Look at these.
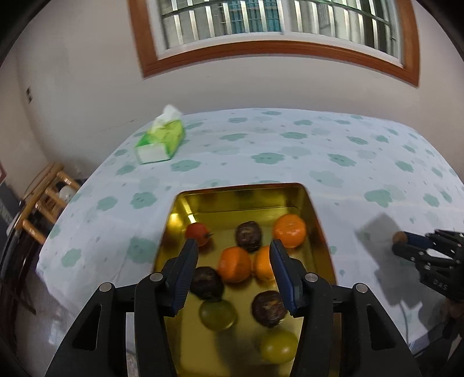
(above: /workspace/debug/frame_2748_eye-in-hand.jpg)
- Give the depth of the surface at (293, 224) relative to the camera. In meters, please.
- roughly 0.198 metres
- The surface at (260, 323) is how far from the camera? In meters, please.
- roughly 0.142 metres
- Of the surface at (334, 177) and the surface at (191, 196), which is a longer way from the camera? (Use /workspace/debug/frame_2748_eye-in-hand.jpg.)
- the surface at (334, 177)
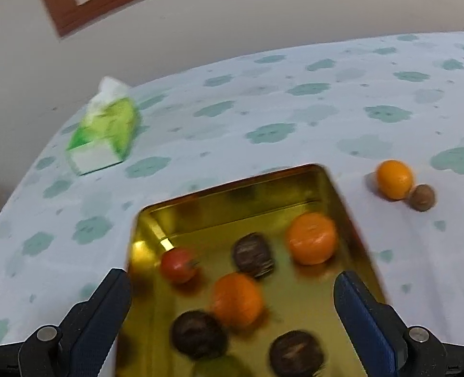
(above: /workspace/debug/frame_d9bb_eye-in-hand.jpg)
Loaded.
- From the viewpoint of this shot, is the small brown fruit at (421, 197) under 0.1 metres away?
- nope
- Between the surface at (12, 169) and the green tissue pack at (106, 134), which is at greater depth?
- the surface at (12, 169)
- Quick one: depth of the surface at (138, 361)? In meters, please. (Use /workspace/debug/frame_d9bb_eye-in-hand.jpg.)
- roughly 0.185 metres
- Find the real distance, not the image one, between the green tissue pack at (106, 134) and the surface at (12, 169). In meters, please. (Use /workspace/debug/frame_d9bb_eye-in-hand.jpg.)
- roughly 1.231 metres
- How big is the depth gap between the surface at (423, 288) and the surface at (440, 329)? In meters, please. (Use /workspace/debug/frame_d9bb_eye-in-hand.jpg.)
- roughly 0.028 metres
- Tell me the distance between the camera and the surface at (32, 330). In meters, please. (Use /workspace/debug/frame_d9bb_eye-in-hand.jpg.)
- roughly 0.246 metres
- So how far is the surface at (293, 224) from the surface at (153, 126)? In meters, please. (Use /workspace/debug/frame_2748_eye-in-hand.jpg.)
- roughly 0.410 metres
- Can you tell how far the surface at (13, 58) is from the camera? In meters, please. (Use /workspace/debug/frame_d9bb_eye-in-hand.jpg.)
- roughly 0.822 metres
